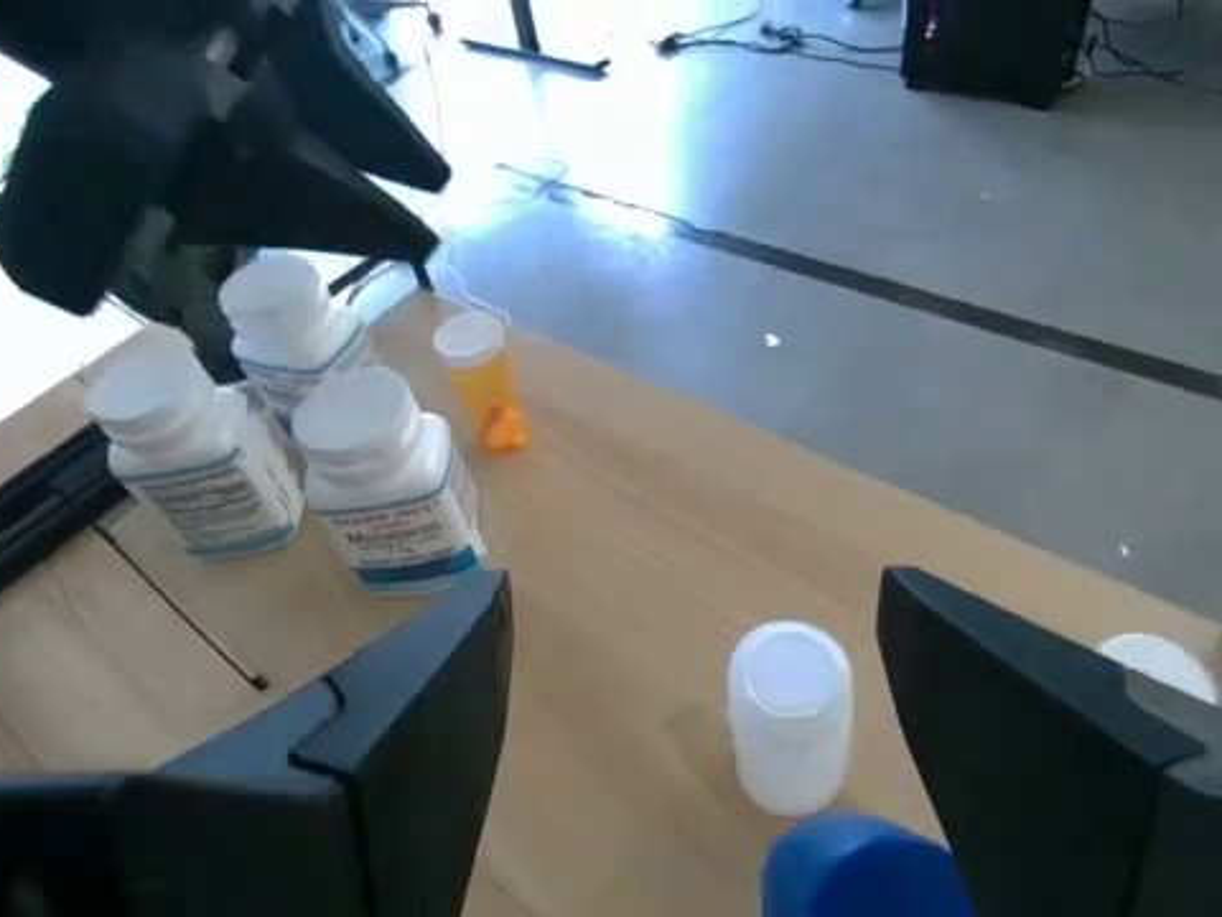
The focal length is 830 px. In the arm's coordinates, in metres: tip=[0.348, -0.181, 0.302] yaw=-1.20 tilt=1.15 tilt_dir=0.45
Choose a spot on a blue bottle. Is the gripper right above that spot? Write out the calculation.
Blue bottle: at (869, 874)
Going straight down, the gripper lands at: (754, 846)
Error right in the picture: about 0.021 m
Error up in the picture: about -0.012 m
Picture right, in the arm's axes = (cos(yaw), sin(yaw)) = (cos(-1.20), sin(-1.20)) = (0.362, -0.932)
Picture up, in the arm's axes = (-sin(yaw), cos(yaw)) = (0.932, 0.362)
Move = error right * picture right + error up * picture up = 0.021 * (0.362, -0.932) + (-0.012) * (0.932, 0.362) = (-0.004, -0.024) m
New position = tip + move = (0.348, -0.181) + (-0.004, -0.024) = (0.344, -0.205) m
Distance to move = sqrt((-0.004)^2 + (-0.024)^2) = 0.024 m
Lined up (within 0.02 m)? 0.024 >= 0.02, so no
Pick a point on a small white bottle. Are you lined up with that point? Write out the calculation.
Small white bottle: at (790, 714)
Going straight down, the gripper lands at: (754, 846)
Error right in the picture: about 0.011 m
Error up in the picture: about 0.033 m
Picture right, in the arm's axes = (cos(yaw), sin(yaw)) = (cos(-1.20), sin(-1.20)) = (0.362, -0.932)
Picture up, in the arm's axes = (-sin(yaw), cos(yaw)) = (0.932, 0.362)
Move = error right * picture right + error up * picture up = 0.011 * (0.362, -0.932) + 0.033 * (0.932, 0.362) = (0.035, 0.002) m
New position = tip + move = (0.348, -0.181) + (0.035, 0.002) = (0.383, -0.179) m
Distance to move = sqrt(0.035^2 + 0.002^2) = 0.035 m
Lined up (within 0.02 m)? 0.035 >= 0.02, so no
